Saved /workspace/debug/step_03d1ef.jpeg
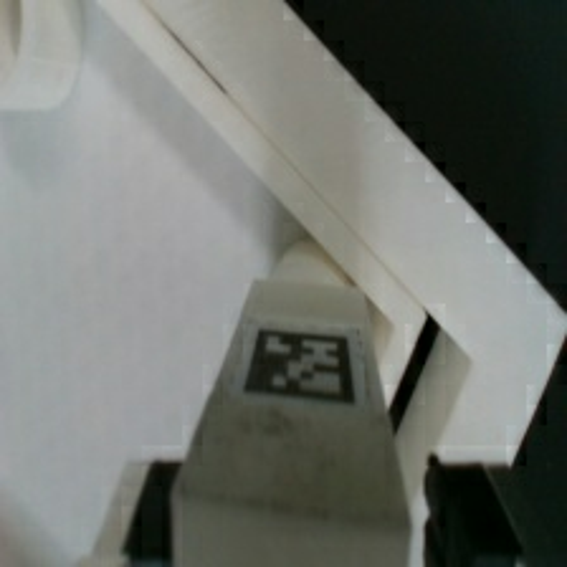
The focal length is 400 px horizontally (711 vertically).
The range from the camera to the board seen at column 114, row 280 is 155 mm.
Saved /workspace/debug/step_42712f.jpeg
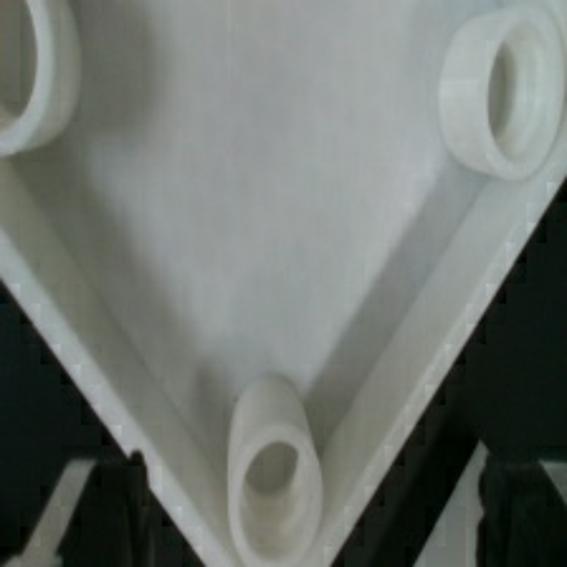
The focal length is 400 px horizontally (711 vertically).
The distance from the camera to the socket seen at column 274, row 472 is 167 mm.
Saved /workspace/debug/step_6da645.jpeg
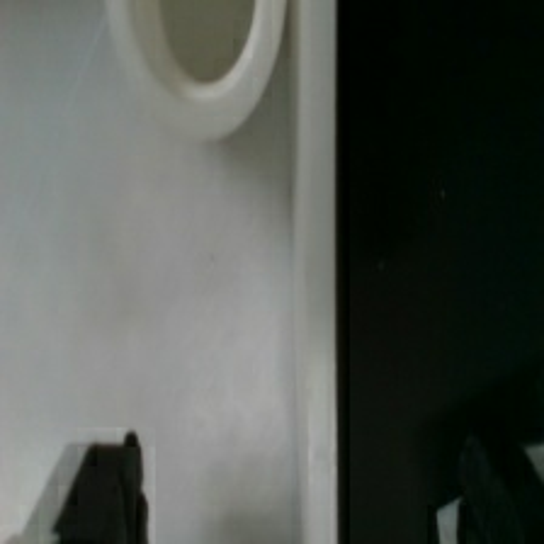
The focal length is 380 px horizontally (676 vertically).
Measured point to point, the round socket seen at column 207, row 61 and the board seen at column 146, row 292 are 39 mm apart.
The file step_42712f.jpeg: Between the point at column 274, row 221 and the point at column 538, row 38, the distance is 100 mm.
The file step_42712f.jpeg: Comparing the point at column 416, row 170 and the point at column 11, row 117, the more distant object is the point at column 416, row 170.
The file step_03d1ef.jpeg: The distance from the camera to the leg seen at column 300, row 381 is 75 mm.
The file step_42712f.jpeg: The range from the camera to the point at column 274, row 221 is 154 mm.
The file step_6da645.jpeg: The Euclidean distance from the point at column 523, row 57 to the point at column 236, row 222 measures 81 mm.
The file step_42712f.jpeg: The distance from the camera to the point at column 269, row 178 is 152 mm.
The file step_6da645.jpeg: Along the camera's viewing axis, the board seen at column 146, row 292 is 107 mm out.
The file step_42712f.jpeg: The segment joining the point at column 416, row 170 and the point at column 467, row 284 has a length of 32 mm.
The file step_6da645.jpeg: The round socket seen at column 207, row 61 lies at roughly 95 mm from the camera.
